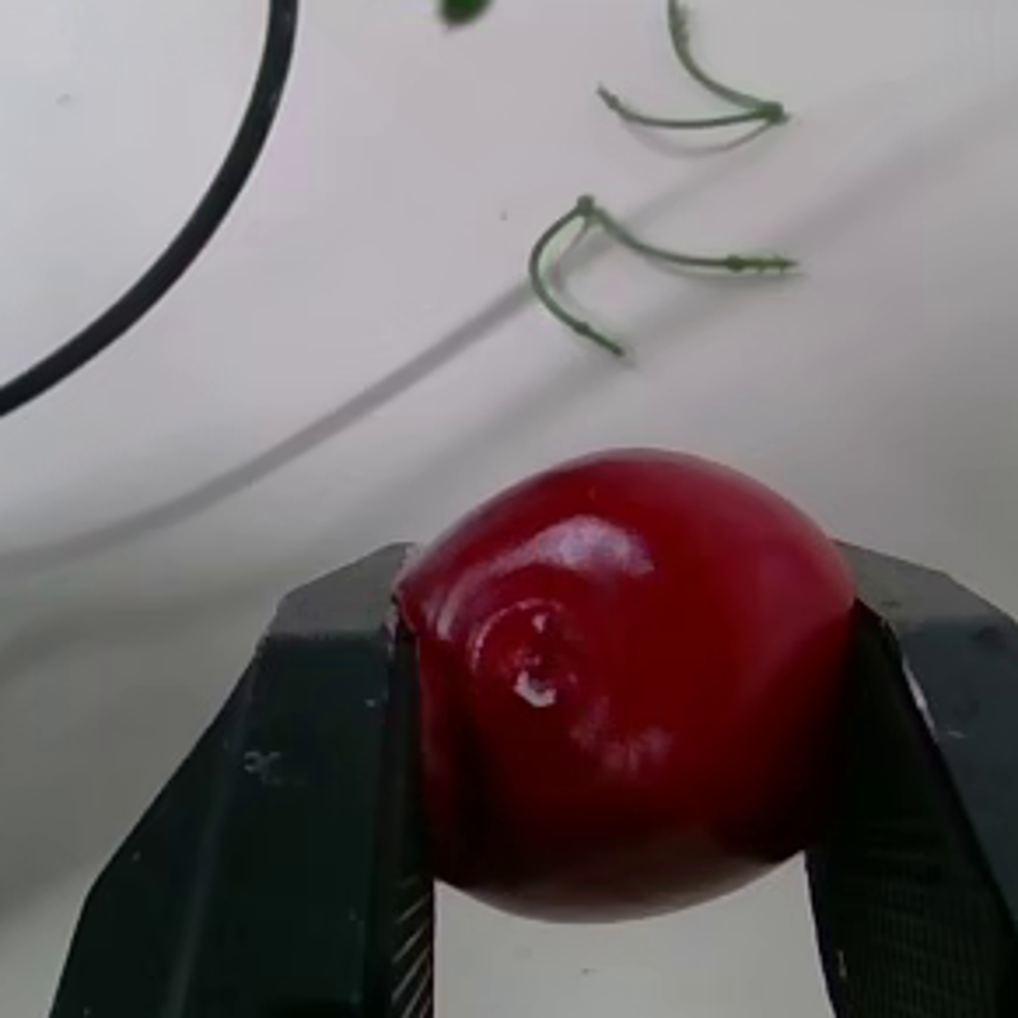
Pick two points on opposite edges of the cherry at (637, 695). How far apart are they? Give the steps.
True size ≈ 2.7 cm
Edge pixels: (608, 456), (664, 908)
Size in pixels = sqrt((664 - 608)^2 + (908 - 456)^2) = 455 px
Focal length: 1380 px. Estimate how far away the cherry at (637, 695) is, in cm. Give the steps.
Depth = focal length * true size / size in pixels = 1380 * 2.7 / 455 = 8.2 cm
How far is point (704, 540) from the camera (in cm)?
8.0
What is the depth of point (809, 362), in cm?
24.4
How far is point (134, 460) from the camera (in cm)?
28.8
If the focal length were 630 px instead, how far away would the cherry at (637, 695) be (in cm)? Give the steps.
Depth = focal length * true size / size in pixels = 630 * 2.7 / 455 = 3.7 cm
